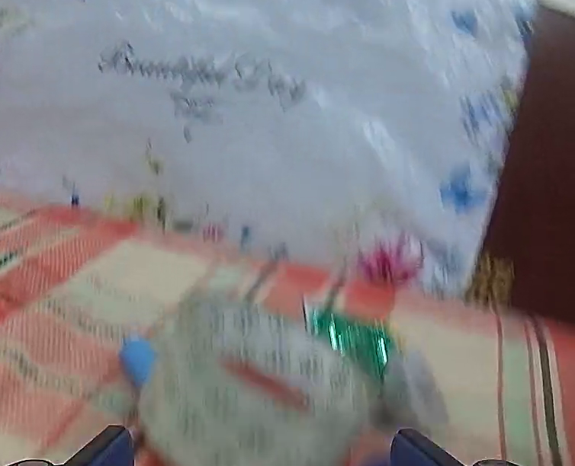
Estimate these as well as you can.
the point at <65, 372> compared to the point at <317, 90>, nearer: point at <65, 372>
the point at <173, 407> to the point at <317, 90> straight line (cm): 28.3
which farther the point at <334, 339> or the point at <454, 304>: point at <454, 304>
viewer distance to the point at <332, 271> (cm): 41.5
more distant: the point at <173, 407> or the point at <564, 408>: point at <564, 408>
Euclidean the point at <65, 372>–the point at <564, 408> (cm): 28.0
